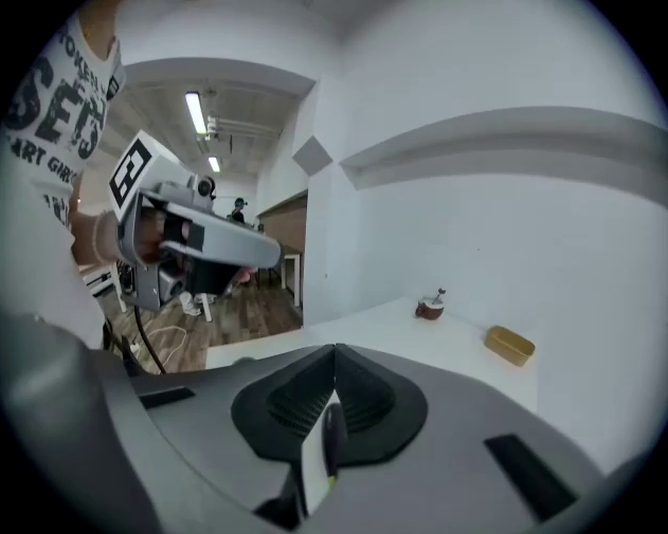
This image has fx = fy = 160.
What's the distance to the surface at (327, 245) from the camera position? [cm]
108 centimetres.

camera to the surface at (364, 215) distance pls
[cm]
102 centimetres.

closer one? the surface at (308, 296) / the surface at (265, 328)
The surface at (308, 296).

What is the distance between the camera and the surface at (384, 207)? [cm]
87 centimetres.

